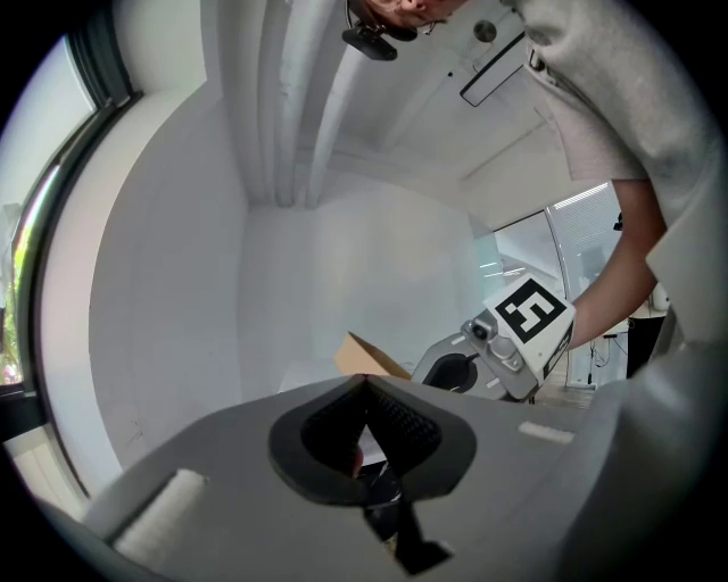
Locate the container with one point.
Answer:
(371,358)

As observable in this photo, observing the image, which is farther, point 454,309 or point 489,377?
point 454,309

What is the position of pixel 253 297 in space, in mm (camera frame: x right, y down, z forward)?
(-767, 62, 1057)

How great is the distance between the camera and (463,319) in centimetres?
161.3

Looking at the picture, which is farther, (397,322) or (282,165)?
(397,322)

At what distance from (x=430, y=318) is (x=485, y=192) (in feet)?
7.290

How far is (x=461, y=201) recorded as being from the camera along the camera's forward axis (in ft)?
7.246

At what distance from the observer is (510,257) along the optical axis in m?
2.485

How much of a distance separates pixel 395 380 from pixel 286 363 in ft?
3.938

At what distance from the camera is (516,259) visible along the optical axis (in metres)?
2.509

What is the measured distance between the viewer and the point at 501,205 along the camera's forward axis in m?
1.954

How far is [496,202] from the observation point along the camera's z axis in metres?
2.000

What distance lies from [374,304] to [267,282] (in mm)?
802

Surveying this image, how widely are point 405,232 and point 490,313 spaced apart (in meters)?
1.527

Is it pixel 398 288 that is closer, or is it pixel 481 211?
pixel 398 288

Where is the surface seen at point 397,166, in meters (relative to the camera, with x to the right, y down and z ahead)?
(0.419, -1.574, 1.926)

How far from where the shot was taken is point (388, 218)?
152.4 cm

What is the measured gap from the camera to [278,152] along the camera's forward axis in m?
0.774
